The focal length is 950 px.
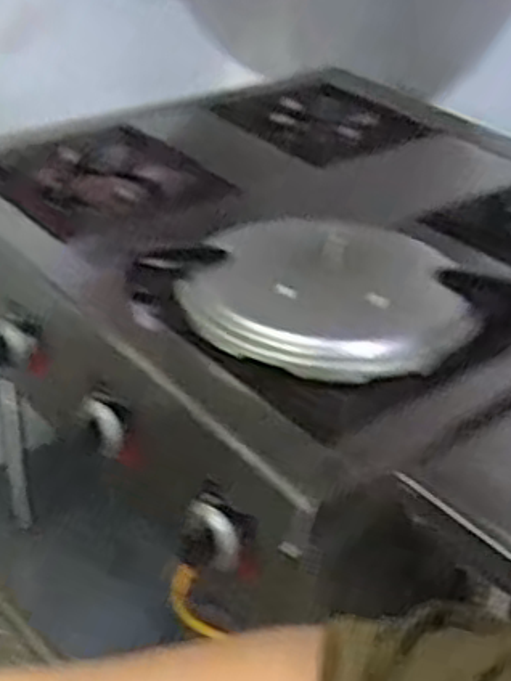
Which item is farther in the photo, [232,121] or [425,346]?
[232,121]

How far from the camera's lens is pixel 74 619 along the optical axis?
1816 millimetres

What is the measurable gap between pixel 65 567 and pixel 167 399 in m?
0.94

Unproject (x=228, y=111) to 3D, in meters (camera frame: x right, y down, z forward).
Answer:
(-0.046, -0.396, 1.667)

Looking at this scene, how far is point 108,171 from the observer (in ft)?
4.87

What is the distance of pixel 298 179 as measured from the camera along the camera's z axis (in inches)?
58.46

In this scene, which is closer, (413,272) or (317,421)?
(317,421)

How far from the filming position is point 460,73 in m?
2.32

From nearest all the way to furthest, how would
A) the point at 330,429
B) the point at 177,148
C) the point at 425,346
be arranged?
the point at 330,429 → the point at 425,346 → the point at 177,148

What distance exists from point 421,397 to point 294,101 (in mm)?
868

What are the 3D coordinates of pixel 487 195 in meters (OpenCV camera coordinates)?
(0.364, -0.228, 1.512)

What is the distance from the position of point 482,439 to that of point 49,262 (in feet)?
1.84

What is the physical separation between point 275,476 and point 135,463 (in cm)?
25.1

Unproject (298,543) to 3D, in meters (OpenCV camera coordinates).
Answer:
(0.041, 0.197, 0.913)

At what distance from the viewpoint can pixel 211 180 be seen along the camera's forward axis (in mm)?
1456

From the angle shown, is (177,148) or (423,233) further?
(177,148)

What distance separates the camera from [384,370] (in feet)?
3.33

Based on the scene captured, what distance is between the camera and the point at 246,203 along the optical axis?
4.708 ft

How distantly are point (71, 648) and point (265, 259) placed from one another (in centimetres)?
101.9

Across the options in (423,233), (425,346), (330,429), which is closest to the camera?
(330,429)

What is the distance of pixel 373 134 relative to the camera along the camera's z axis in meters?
1.73

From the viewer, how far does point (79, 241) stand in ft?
4.17

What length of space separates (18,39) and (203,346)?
1.18 m
